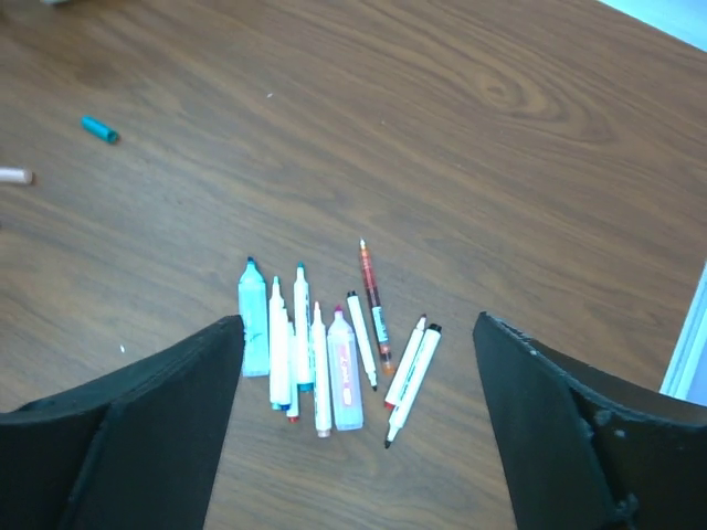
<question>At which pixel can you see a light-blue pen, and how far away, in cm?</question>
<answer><255, 316>, 37 cm</answer>
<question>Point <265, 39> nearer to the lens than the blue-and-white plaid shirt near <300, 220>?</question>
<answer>No blue-and-white plaid shirt in view, so I can't say.</answer>
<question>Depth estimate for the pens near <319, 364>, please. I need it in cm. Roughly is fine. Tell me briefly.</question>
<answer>Roughly 37 cm.</answer>
